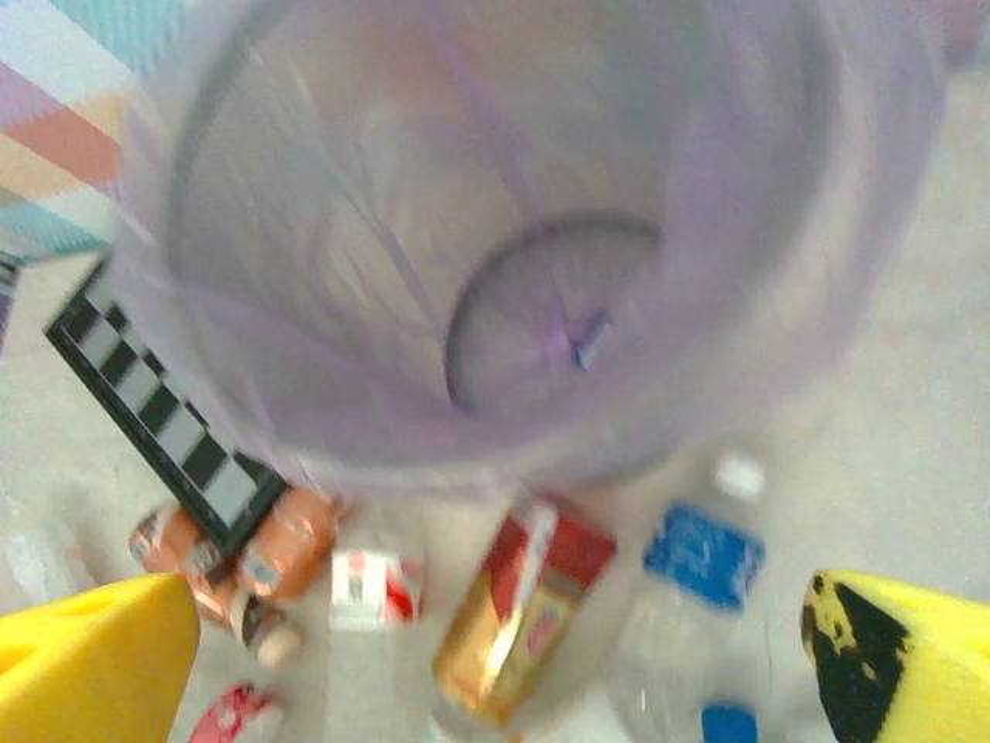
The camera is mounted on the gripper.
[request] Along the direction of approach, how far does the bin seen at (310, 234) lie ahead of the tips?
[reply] about 10.7 in
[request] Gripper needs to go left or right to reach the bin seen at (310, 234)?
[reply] left
